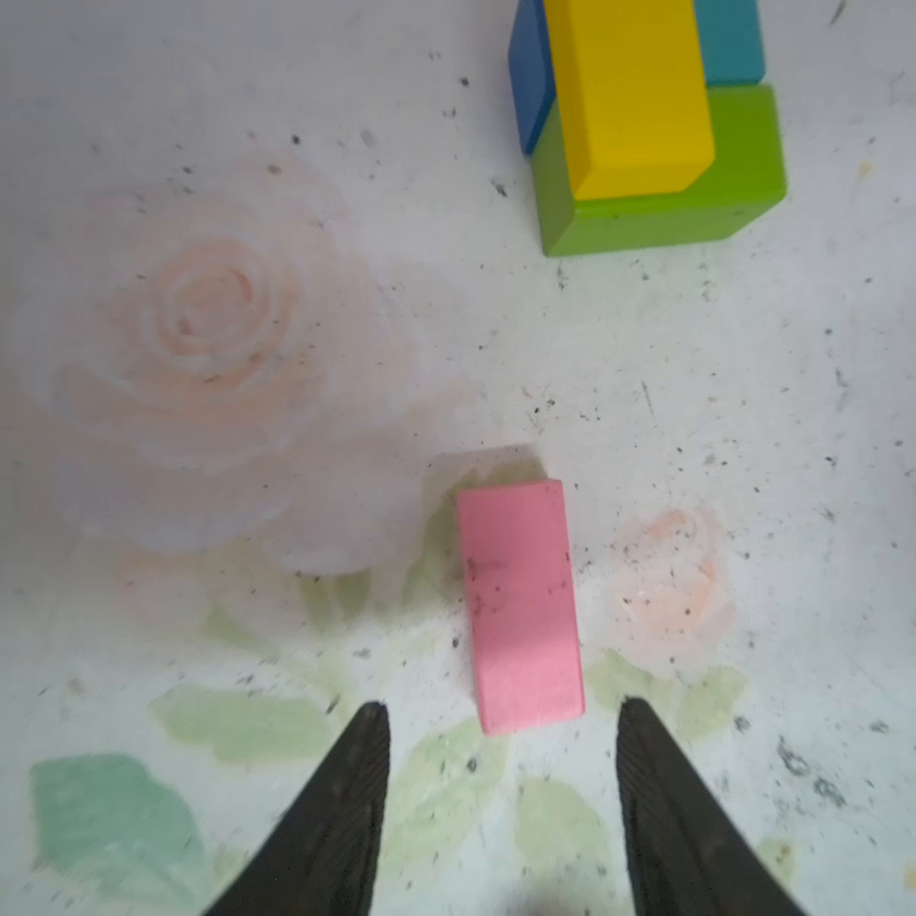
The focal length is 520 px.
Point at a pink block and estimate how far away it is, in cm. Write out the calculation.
Location: (511, 520)
Opposite edges: (470, 612), (574, 601)
Size in pixels = √((574 − 470)² + (612 − 601)²) = 105 px
Physical size ≈ 2.8 cm
Distance from the camera = focal length × physical size / size in pixels = 520 × 2.8 / 105 = 13.9 cm
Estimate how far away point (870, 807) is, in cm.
17.1
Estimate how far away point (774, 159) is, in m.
0.135
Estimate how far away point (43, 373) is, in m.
0.132
